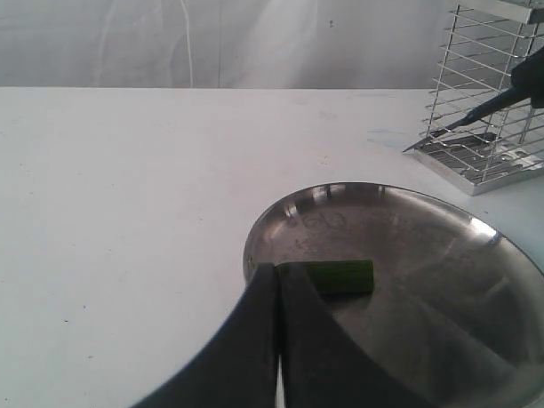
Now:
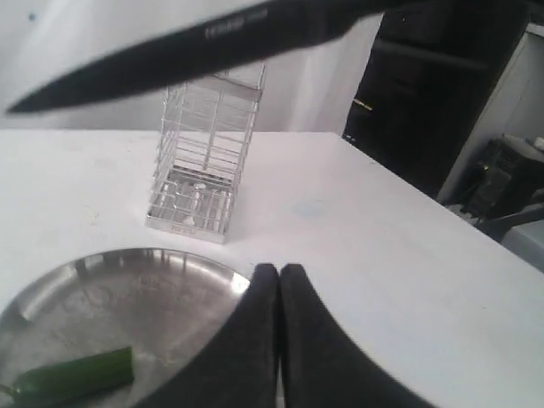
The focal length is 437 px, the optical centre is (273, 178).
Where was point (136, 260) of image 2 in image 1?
[365, 193]
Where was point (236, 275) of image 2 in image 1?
[474, 219]
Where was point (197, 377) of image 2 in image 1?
on the gripper
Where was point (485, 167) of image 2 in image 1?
out of view
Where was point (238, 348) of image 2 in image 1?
on the gripper
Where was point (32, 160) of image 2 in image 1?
[267, 112]
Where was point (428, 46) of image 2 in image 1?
out of view
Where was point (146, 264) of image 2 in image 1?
[375, 198]
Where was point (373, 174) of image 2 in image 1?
out of view
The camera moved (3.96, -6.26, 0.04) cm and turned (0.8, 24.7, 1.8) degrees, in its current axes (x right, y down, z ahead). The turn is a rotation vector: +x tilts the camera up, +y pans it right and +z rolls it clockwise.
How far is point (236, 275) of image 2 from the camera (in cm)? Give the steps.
In image 1: (474, 219)
Lens distortion: small
Corrected for the turn = (474, 219) rotated by (-0.8, -24.7, -1.8) degrees = (274, 218)
Shift in y = 218 - 275 = -57 px
Pixels from centre = 218 - 178 = 40 px
Depth = (focal length * move down - pixels from centre * move ahead) / shift = (437 * (-6.26) - 40 * 0.04) / (-57) = (-2735.62 - 1.6) / (-57) = -2737.22 / (-57) = 48.0 cm
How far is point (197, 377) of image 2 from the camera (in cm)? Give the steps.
In image 1: it moves with the camera, so can't triangulate
Depth ~ 6.7 cm
